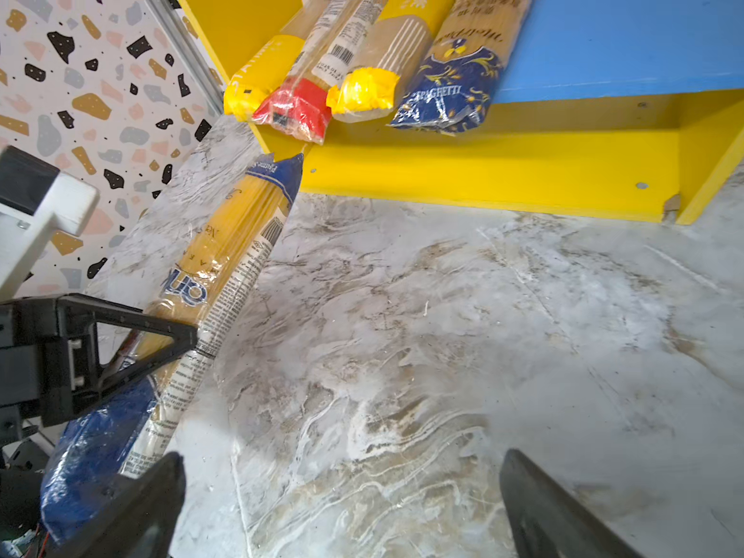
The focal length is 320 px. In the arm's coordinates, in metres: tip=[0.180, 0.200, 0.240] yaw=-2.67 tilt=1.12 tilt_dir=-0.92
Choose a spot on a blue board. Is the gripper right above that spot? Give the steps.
Blue board: pixel (594, 49)
Spot straight below the gripper: (432, 507)
Offset right in the picture: about 0.202 m
Offset up in the picture: about 0.298 m
Picture right, in the arm's axes = (cos(yaw), sin(yaw)) = (cos(-2.67), sin(-2.67)) = (-0.891, -0.454)
Picture up, in the arm's axes = (-sin(yaw), cos(yaw)) = (0.454, -0.891)
Move = offset right * picture right + offset up * picture up = 0.202 * (-0.891, -0.454) + 0.298 * (0.454, -0.891) = (-0.045, -0.357) m
Target = tip + move = (0.180, 0.200) + (-0.045, -0.357) = (0.135, -0.157) m
Distance to move = sqrt((-0.045)^2 + (-0.357)^2) = 0.360 m
Lined up (within 0.02 m)? 0.360 >= 0.02, so no
